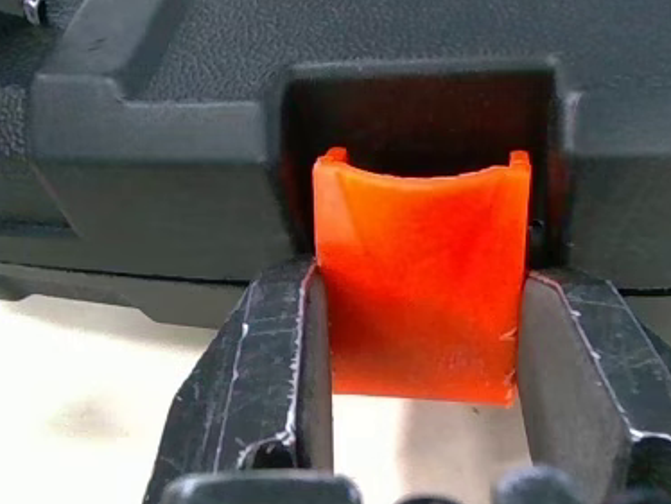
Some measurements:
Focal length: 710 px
Input: Depth to the orange latch at x=424, y=273, please.
[1] 17 centimeters
[2] 10 centimeters
Output: [2]
Input: Tell me the distance between the camera and the spot at pixel x=524, y=275.
[1] 6 centimeters
[2] 3 centimeters
[3] 10 centimeters
Output: [3]
Input: dist the spot at pixel x=140, y=214 to the spot at pixel x=539, y=327?
[1] 11 centimeters
[2] 23 centimeters
[3] 6 centimeters
[4] 3 centimeters
Output: [3]
Input: Measure how far the spot at pixel x=36, y=460 and the orange latch at x=424, y=273 are from each other.
[1] 8 centimeters
[2] 15 centimeters
Output: [1]
Input: Can you tell if the spot at pixel x=539, y=327 is more than 20 centimeters away from the camera?
[1] No
[2] Yes
Output: [1]
